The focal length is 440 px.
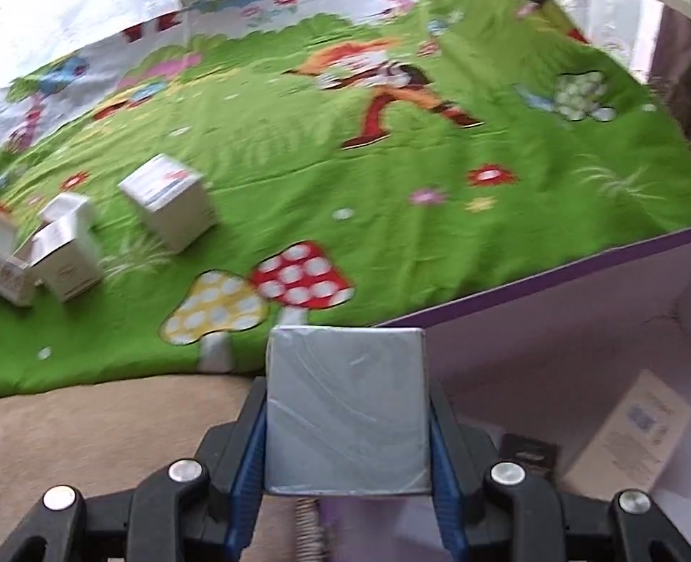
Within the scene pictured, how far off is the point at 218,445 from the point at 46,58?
2.695 feet

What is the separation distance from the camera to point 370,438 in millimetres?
97

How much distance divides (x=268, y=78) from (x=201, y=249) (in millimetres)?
272

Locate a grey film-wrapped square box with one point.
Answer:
(346,409)

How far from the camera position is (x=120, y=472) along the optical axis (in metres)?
0.146

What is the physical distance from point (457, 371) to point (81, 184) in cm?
38.9

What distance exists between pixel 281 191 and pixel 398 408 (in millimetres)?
233

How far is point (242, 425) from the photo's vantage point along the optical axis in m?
0.095

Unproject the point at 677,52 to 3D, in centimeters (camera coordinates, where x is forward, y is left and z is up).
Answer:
(61.4, -68.4, 46.8)

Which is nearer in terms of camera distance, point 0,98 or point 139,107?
point 139,107

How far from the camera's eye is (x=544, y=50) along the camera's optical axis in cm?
33.5

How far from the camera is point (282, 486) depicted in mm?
92

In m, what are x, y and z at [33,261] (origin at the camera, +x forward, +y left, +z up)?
(0.245, 0.214, 0.013)

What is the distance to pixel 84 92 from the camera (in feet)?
1.813

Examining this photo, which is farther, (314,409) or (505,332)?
(505,332)

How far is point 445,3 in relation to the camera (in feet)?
1.448

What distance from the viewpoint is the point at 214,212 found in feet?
0.940

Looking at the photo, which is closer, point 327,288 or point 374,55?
point 327,288
